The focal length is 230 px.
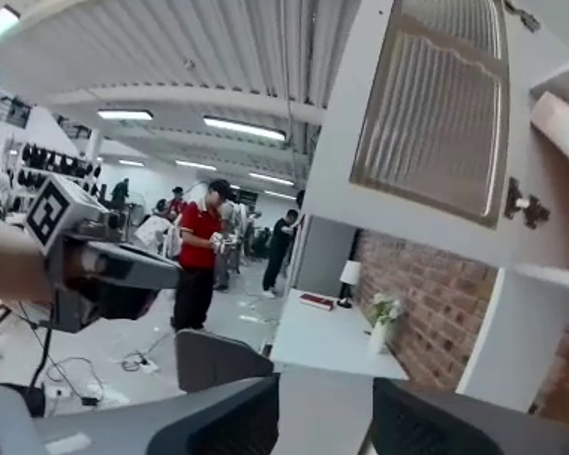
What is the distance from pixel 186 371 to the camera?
821 millimetres

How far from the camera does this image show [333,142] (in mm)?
256

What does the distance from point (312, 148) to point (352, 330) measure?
3480mm

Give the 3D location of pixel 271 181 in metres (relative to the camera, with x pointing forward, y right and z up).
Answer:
(4.600, -0.261, 0.910)

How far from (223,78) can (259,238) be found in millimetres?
2763

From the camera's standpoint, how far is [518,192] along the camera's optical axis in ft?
0.722

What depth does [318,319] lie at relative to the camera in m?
1.296

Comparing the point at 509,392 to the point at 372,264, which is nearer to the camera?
the point at 509,392

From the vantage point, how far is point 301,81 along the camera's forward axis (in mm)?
2407

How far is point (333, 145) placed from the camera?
256mm

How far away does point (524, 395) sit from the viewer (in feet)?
0.656

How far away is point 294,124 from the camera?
3.383 metres

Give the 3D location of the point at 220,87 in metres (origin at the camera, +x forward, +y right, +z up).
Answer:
(2.886, -0.880, 1.857)

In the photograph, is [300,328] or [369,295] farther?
[369,295]

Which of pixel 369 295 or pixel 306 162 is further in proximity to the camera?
pixel 306 162

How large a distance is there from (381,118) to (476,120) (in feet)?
0.477

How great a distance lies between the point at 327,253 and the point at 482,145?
2.069 m

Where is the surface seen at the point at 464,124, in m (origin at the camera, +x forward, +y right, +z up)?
(0.239, 0.231, 0.150)

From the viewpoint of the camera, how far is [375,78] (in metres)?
0.254

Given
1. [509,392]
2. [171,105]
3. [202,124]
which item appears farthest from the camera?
[202,124]

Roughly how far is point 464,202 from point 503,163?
0.097m

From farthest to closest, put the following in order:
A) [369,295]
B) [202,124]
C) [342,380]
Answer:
[202,124] → [369,295] → [342,380]

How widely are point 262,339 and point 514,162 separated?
2561 mm
